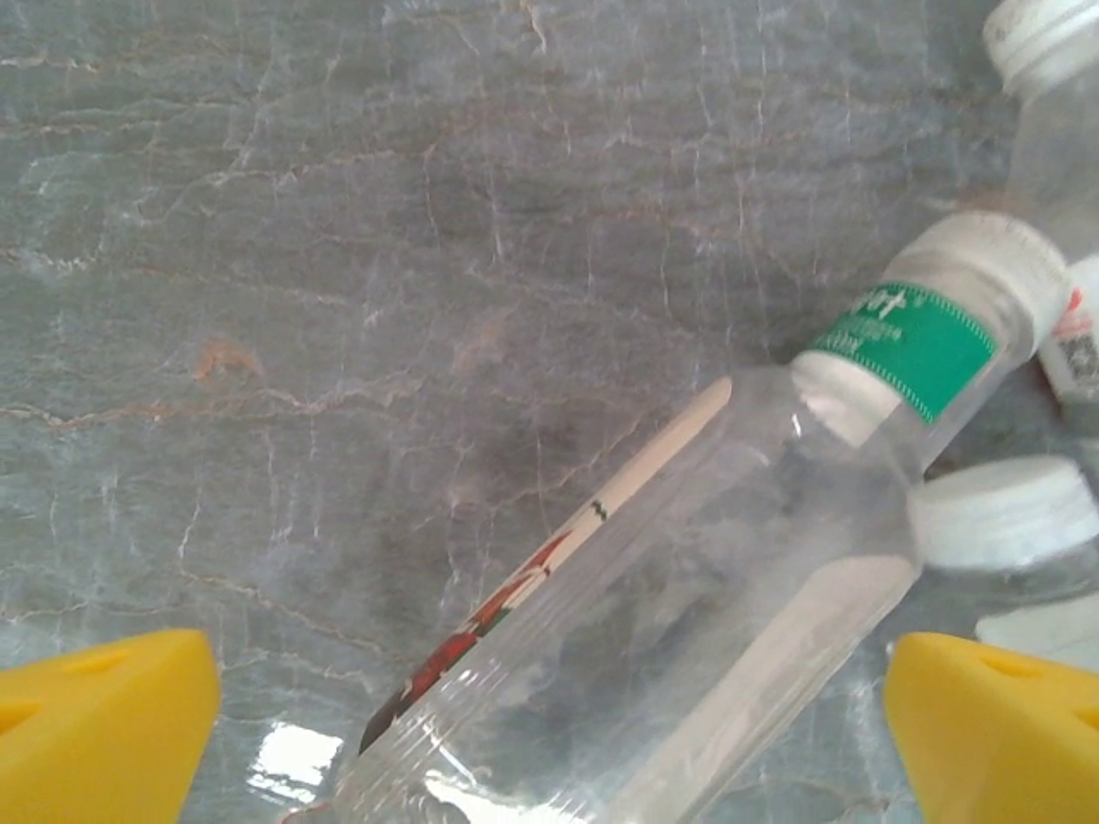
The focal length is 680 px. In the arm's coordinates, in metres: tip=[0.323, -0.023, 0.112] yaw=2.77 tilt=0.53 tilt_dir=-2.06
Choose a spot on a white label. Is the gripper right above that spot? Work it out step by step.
White label: pixel (1058, 634)
Spot straight below the gripper: (537, 597)
Gap right in the picture ~ 0.151 m
Gap up in the picture ~ -0.024 m
Picture right, in the arm's axes = (cos(yaw), sin(yaw)) = (cos(2.77), sin(2.77)) = (-0.932, 0.363)
Picture up, in the arm's axes = (-sin(yaw), cos(yaw)) = (-0.363, -0.932)
Move = gap right * picture right + gap up * picture up = 0.151 * (-0.932, 0.363) + (-0.024) * (-0.363, -0.932) = (-0.132, 0.077) m
New position = tip + move = (0.323, -0.023) + (-0.132, 0.077) = (0.191, 0.054) m
Distance to move = sqrt((-0.132)**2 + 0.077**2) = 0.153 m
Lined up (within 0.02 m)? 0.153 >= 0.02, so no
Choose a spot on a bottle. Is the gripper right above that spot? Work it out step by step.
Bottle: pixel (773, 579)
Spot straight below the gripper: (537, 597)
Gap right in the picture ~ 0.051 m
Gap up in the picture ~ 0.003 m
Picture right, in the arm's axes = (cos(yaw), sin(yaw)) = (cos(2.77), sin(2.77)) = (-0.932, 0.363)
Picture up, in the arm's axes = (-sin(yaw), cos(yaw)) = (-0.363, -0.932)
Move = gap right * picture right + gap up * picture up = 0.051 * (-0.932, 0.363) + 0.003 * (-0.363, -0.932) = (-0.049, 0.016) m
New position = tip + move = (0.323, -0.023) + (-0.049, 0.016) = (0.274, -0.007) m
Distance to move = sqrt((-0.049)**2 + 0.016**2) = 0.052 m
Lined up (within 0.02 m)? 0.052 >= 0.02, so no
